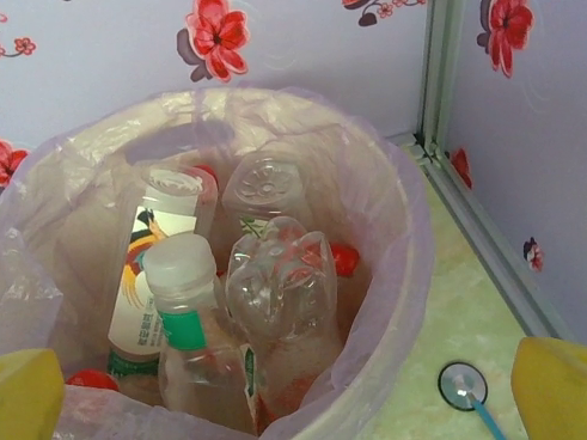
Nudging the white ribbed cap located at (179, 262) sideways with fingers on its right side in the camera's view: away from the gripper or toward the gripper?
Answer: away from the gripper
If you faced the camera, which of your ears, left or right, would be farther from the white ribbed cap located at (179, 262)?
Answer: left
